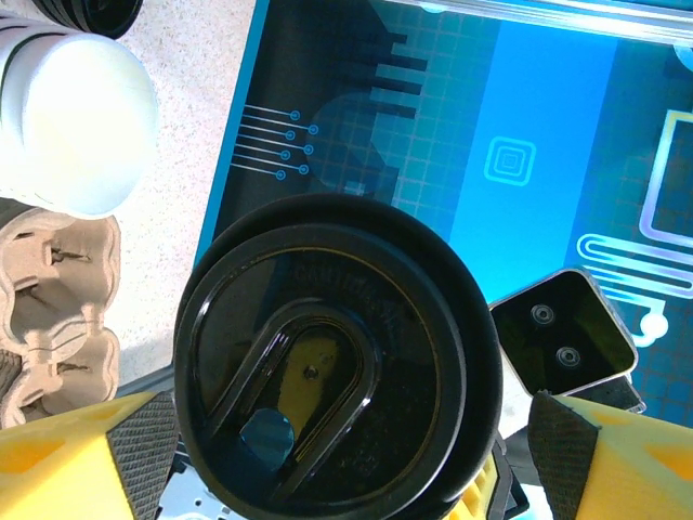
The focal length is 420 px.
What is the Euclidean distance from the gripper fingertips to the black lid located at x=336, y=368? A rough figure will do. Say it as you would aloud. one centimetre
